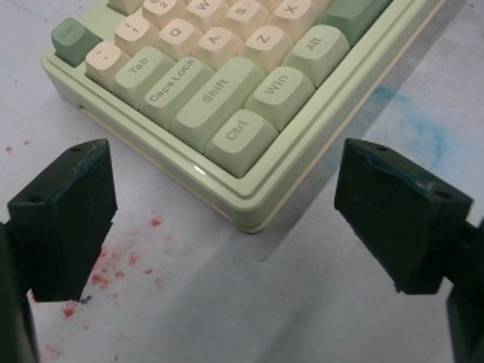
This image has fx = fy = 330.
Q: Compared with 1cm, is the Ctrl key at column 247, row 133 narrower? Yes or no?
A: no
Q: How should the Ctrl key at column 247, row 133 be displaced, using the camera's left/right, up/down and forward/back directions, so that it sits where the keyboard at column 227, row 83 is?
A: 0.6cm to the left, then 2.1cm up, then 1.1cm forward
